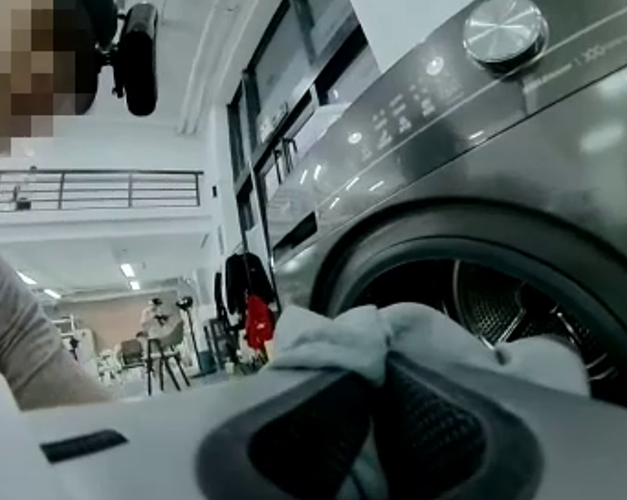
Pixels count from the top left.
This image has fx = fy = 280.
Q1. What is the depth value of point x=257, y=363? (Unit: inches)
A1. 122.1in

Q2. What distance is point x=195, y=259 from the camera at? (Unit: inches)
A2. 228.9in

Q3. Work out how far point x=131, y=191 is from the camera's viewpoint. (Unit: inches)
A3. 179.8in

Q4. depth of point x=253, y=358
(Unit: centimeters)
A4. 307.0cm

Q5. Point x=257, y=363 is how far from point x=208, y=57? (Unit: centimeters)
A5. 455.5cm

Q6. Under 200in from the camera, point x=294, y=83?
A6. Yes

